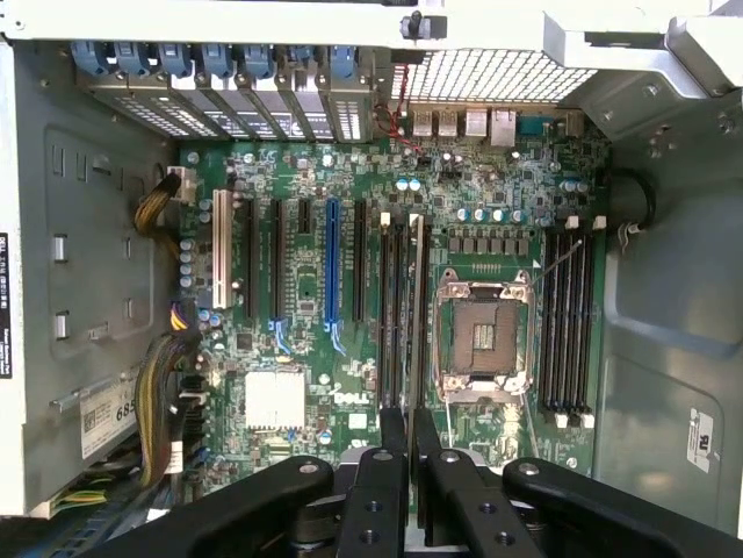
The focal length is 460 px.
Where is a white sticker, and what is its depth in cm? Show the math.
Pixel: (700, 424)
Endpoints: (697, 467), (702, 412)
Size in the image = sqrt((702 - 697)**2 + (467 - 412)**2) = 55 px
Real size ~ 3.0 cm
Depth = focal length * real size / size in the image = 460 * 3.0 / 55 = 25.1 cm
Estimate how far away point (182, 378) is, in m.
0.35
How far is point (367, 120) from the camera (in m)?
0.28
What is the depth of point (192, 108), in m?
0.26
